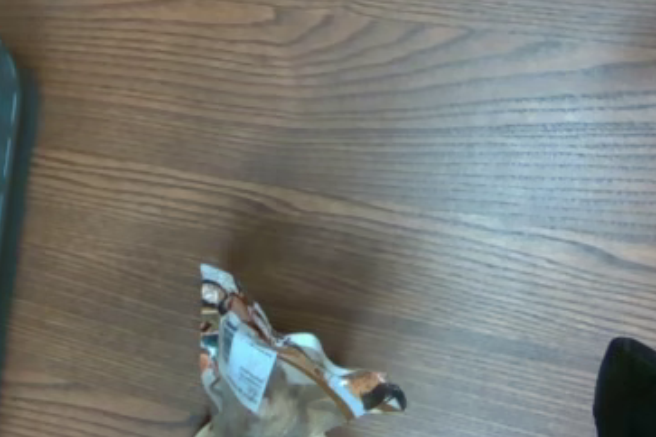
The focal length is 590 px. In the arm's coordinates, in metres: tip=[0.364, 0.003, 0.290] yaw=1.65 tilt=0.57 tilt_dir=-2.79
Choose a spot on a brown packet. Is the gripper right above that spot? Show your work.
Brown packet: pixel (282, 394)
Where the gripper would land: (351, 256)
Error right in the picture ≈ -0.031 m
Error up in the picture ≈ -0.068 m
Picture right, in the arm's axes = (cos(yaw), sin(yaw)) = (cos(1.65), sin(1.65)) = (-0.079, 0.997)
Picture up, in the arm's axes = (-sin(yaw), cos(yaw)) = (-0.997, -0.079)
Move = error right × picture right + error up × picture up = -0.031 × (-0.079, 0.997) + (-0.068) × (-0.997, -0.079) = (0.070, -0.026) m
New position = tip + move = (0.364, 0.003) + (0.070, -0.026) = (0.434, -0.023) m
Distance to move = √(0.070² + (-0.026)²) = 0.075 m
Lined up (within 0.02 m)? 0.075 ≥ 0.02, so no
